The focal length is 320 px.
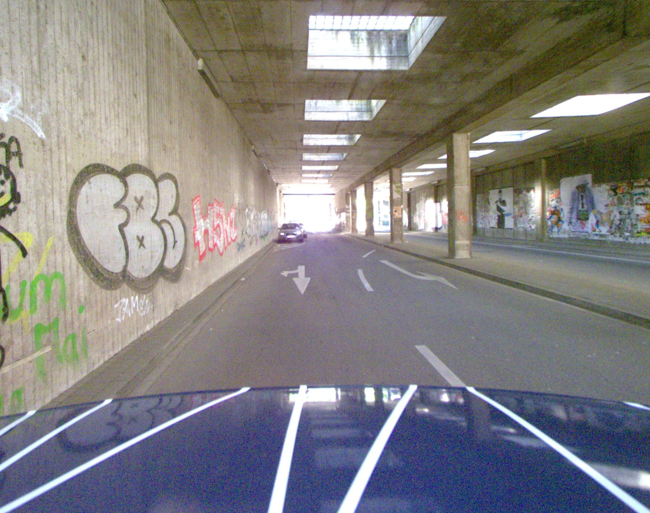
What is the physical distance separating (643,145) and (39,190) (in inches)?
729

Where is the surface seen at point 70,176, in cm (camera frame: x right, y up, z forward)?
(-237, 74, 281)

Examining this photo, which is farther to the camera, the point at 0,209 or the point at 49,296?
the point at 49,296

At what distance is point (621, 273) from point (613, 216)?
7.03 meters

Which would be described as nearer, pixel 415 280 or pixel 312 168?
pixel 415 280

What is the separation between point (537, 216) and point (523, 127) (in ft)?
27.7

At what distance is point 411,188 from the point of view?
126 feet

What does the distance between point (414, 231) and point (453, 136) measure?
85.5ft

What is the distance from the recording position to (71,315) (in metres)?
2.91

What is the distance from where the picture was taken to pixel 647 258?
1221cm

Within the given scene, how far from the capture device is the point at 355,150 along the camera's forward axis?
15.1 m

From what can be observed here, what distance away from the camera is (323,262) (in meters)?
12.4

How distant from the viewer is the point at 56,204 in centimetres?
264

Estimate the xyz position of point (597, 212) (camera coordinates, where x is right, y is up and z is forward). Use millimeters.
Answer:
(12171, 2038, 15335)

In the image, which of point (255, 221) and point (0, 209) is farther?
point (255, 221)

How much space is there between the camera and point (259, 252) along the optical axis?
52.8 ft

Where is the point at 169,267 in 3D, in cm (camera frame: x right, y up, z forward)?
(-253, -17, 512)

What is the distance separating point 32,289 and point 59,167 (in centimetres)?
107

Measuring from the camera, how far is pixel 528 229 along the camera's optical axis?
19983 millimetres

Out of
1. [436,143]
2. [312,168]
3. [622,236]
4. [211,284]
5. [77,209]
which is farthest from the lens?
[312,168]

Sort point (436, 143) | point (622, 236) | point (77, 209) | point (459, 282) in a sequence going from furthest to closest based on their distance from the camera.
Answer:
point (622, 236)
point (436, 143)
point (459, 282)
point (77, 209)

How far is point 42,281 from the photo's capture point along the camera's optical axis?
8.39 feet

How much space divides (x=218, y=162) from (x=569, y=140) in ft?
51.5
